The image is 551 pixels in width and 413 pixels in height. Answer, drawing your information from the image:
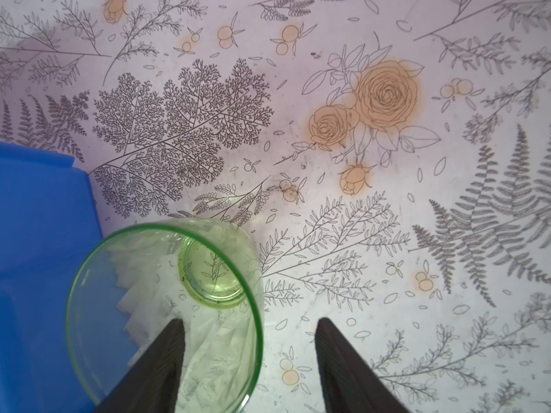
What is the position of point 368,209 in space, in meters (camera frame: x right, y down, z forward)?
(0.065, 0.001, 0.173)

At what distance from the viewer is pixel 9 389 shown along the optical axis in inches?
3.40

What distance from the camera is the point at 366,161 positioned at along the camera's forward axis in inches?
6.71

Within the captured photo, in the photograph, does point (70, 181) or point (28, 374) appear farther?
point (70, 181)

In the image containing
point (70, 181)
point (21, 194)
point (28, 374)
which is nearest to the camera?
point (28, 374)

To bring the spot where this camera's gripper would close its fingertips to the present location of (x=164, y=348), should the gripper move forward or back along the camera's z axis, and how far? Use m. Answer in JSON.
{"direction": "back", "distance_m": 0.021}

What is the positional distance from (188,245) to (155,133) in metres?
0.087

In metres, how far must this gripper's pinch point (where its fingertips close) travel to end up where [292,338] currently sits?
0.101

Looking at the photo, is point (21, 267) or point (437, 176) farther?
point (437, 176)

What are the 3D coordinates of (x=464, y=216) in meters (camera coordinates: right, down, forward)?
(0.125, 0.006, 0.172)

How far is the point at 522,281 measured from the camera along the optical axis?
0.570ft

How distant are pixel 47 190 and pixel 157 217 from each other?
70 millimetres

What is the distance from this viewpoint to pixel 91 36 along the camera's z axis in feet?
0.553

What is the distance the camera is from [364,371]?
70 mm

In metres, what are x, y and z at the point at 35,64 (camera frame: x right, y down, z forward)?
(-0.203, -0.113, 0.171)

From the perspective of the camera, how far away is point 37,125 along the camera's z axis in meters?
0.175

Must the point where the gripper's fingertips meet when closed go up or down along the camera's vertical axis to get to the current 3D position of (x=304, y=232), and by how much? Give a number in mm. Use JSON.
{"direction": "up", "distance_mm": 31}

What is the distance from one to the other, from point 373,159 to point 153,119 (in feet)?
0.549

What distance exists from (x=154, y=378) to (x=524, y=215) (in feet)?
0.742

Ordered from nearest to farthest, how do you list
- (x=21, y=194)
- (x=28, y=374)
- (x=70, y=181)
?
(x=28, y=374)
(x=21, y=194)
(x=70, y=181)

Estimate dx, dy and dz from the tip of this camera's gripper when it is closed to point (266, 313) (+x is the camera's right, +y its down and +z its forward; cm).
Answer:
(0.4, 2.9, 8.6)

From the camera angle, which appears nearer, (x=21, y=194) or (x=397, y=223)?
(x=21, y=194)

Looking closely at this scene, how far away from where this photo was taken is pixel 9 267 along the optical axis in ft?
0.330

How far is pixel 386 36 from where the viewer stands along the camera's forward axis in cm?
16.4

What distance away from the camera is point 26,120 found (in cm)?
17.5

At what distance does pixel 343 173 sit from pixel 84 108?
212mm

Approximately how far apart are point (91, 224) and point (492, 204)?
0.286m
